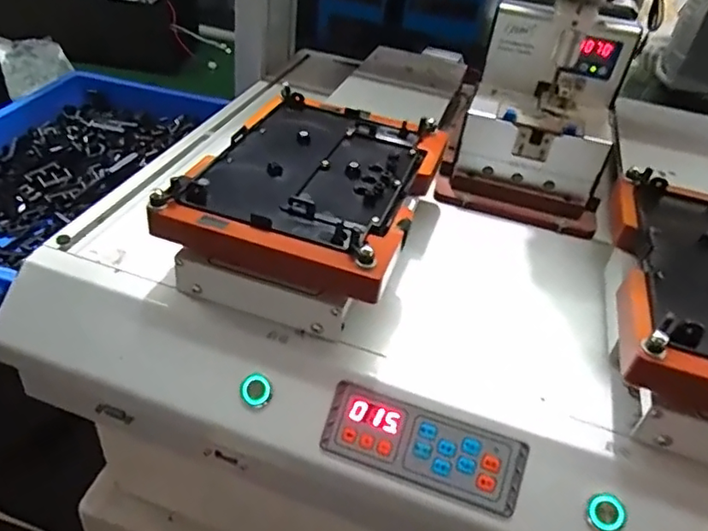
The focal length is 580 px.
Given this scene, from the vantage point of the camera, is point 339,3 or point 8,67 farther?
point 339,3

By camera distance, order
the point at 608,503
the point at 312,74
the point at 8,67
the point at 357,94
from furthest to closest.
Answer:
the point at 8,67 > the point at 312,74 > the point at 357,94 > the point at 608,503

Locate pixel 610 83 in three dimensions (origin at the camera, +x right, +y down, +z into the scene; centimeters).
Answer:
(23.0, -16.4, 52.1)

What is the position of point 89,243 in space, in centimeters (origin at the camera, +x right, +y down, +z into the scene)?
(-19.9, -1.7, 42.5)

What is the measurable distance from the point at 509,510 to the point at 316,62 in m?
0.65

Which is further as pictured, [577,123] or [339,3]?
[339,3]

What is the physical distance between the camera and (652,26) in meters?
1.28

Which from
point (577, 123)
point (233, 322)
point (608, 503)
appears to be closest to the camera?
point (608, 503)

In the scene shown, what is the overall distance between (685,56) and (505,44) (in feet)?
2.95

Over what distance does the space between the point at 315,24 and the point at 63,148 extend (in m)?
0.68

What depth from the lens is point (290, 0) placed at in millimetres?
728

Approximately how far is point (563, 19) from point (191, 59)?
3.444 feet

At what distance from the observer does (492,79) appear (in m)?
0.54

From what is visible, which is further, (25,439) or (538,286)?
(25,439)

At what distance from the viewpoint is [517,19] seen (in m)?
0.51

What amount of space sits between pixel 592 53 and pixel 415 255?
0.25 m

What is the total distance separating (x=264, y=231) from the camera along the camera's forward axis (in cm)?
35.5

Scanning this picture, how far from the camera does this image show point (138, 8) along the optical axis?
1145 millimetres

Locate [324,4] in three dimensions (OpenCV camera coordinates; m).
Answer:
(-0.063, -0.551, 1.197)

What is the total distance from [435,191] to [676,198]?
194 mm

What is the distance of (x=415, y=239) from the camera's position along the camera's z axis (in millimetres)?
476

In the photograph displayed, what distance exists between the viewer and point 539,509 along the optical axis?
33.3 centimetres

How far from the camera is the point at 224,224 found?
0.36 metres
